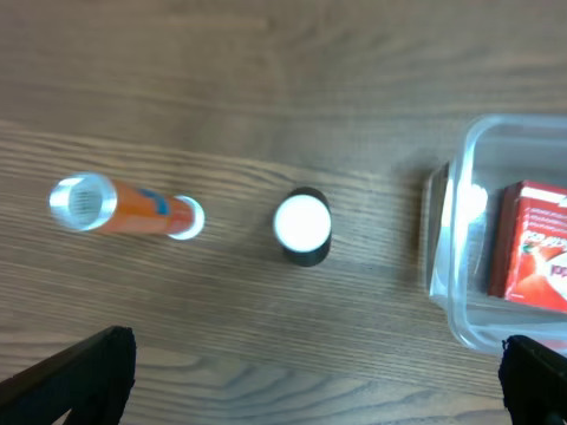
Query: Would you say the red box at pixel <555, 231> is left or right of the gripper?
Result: Right.
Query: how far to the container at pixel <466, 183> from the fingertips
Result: 15.5 cm.
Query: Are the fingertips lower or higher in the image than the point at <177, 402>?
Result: Higher.
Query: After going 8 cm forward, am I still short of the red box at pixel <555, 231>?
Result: Yep.
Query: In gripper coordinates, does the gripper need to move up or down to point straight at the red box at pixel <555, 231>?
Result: Down.
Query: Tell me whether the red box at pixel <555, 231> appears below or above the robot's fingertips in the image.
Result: Above.
